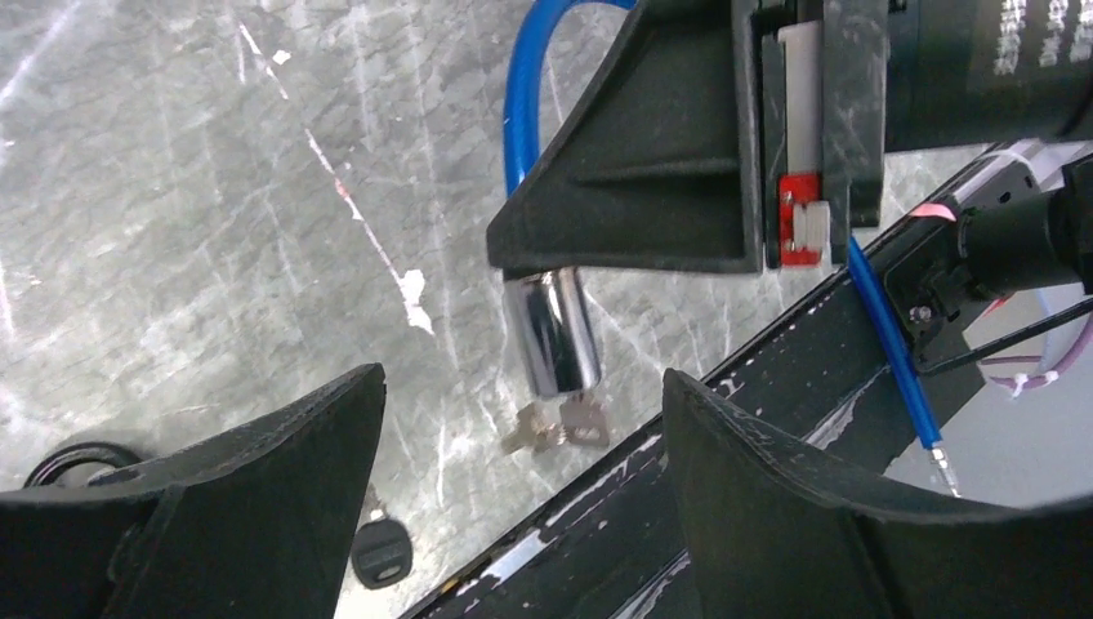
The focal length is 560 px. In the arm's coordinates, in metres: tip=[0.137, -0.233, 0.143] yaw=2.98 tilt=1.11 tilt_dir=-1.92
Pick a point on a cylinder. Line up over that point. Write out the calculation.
Cylinder: at (544, 295)
Where the gripper would land: (435, 395)
Gap right in the picture ≈ 0.010 m
Gap up in the picture ≈ 0.026 m
Picture right, in the arm's axes = (cos(yaw), sin(yaw)) = (cos(2.98), sin(2.98)) = (-0.987, 0.161)
Picture up, in the arm's axes = (-sin(yaw), cos(yaw)) = (-0.161, -0.987)
Move = gap right × picture right + gap up × picture up = 0.010 × (-0.987, 0.161) + 0.026 × (-0.161, -0.987) = (-0.014, -0.024) m
Target = tip + move = (0.137, -0.233) + (-0.014, -0.024) = (0.123, -0.257) m
Distance to move = √((-0.014)² + (-0.024)²) = 0.028 m
Already lined up (within 0.02 m)? 0.028 ≥ 0.02, so no
